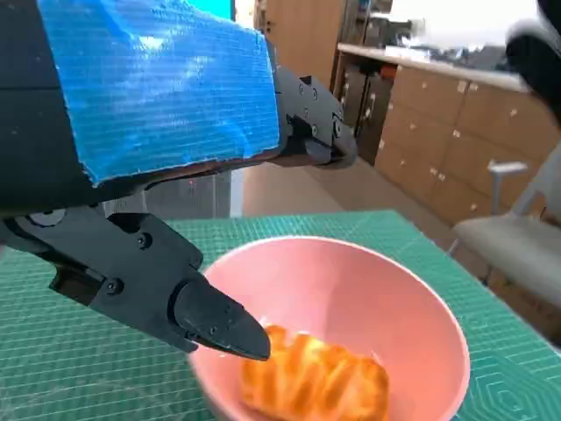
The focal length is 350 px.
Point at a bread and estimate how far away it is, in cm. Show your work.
Location: (316, 381)
Opposite edges: (242, 360), (388, 407)
Span in the image = √((388 - 242)² + (407 - 360)²) = 153 px
Physical span ≈ 10.1 cm
Distance from the camera = focal length · physical span / span in the image = 350 · 10.1 / 153 = 23.1 cm
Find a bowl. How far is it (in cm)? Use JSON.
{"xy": [377, 294], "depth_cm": 31.4}
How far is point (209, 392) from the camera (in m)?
0.18
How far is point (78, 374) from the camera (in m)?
0.28
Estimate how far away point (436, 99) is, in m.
2.02
